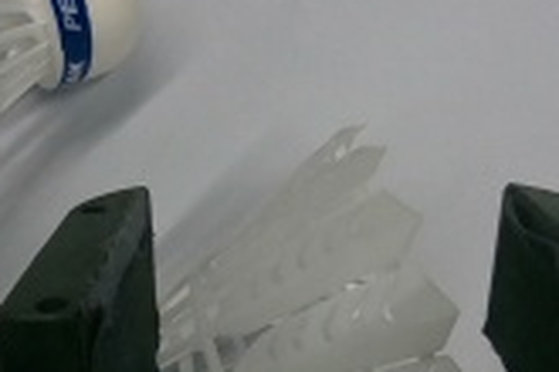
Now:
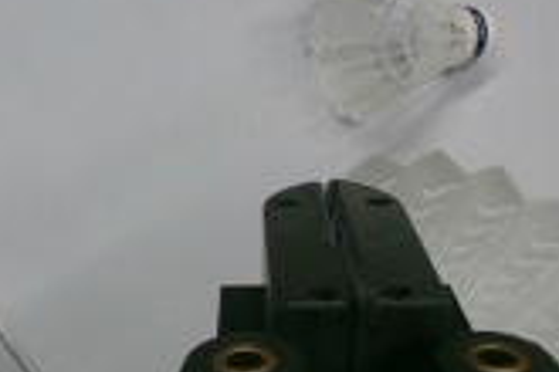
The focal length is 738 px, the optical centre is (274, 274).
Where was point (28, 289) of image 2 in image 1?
out of view
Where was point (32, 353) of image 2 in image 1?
out of view
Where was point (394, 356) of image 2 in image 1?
on the gripper
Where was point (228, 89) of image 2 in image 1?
out of view
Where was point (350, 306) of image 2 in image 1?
on the gripper
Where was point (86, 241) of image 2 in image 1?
out of view
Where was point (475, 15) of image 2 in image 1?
out of view
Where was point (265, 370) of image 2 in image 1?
on the gripper
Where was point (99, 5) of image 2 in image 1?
out of view
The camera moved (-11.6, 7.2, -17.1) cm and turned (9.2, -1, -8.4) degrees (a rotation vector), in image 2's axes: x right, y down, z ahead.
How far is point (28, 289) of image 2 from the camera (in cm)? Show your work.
Match in image 1: out of view, so can't triangulate
Estimated depth ≈ 25.7 cm
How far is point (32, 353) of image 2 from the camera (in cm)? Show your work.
Match in image 1: out of view, so can't triangulate
Estimated depth ≈ 24.9 cm
